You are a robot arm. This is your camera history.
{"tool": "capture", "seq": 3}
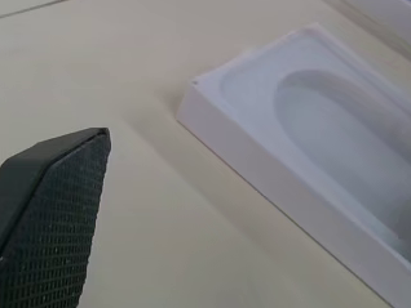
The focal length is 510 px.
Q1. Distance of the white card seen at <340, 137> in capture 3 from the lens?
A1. 24.9 centimeters

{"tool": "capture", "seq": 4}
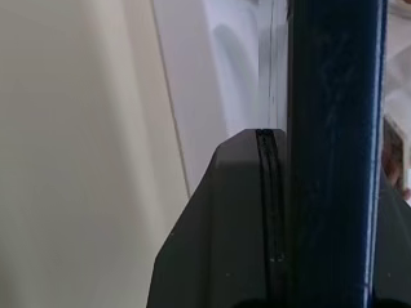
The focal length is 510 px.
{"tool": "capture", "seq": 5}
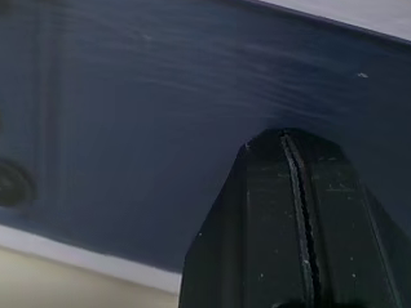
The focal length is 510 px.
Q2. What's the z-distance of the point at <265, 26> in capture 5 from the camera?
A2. 8.7 centimeters

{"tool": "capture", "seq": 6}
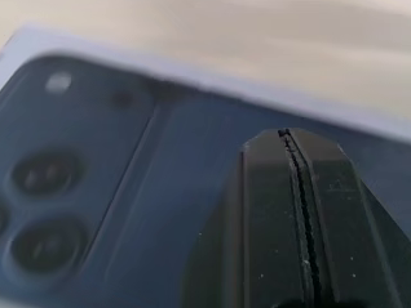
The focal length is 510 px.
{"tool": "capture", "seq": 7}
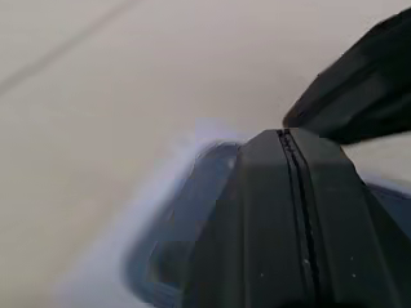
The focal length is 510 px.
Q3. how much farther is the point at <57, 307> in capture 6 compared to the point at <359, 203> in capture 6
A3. 6.3 centimeters

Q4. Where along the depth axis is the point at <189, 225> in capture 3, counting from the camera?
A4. 18.7 centimeters

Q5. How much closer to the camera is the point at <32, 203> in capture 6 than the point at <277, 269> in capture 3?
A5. 3.6 centimeters

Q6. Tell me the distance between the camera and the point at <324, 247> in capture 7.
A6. 6.3 centimeters

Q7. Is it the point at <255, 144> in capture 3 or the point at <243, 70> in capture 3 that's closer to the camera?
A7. the point at <255, 144> in capture 3

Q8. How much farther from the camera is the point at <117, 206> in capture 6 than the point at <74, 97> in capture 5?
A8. 4.5 centimeters

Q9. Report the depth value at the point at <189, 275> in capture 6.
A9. 7.0 centimeters

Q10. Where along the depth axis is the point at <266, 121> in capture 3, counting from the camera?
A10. 23.7 centimeters

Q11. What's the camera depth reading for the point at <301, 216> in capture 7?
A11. 6.7 centimeters

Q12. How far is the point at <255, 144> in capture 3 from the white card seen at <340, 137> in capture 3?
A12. 6.3 centimeters

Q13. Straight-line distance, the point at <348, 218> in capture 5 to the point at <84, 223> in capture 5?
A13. 7.4 centimeters

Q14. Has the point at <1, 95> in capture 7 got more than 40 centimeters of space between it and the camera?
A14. no

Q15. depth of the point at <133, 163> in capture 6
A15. 15.9 centimeters

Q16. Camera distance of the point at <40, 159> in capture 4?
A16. 12.8 centimeters

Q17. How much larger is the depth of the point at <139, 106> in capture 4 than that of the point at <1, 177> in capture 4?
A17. 5.7 centimeters

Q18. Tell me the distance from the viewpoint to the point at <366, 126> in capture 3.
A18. 26.1 centimeters

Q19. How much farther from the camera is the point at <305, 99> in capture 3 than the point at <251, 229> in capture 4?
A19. 19.1 centimeters

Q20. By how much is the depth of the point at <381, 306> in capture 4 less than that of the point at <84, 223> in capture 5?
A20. 6.1 centimeters

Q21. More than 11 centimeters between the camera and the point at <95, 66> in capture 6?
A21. yes

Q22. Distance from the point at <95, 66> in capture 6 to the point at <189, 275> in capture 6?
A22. 14.4 centimeters

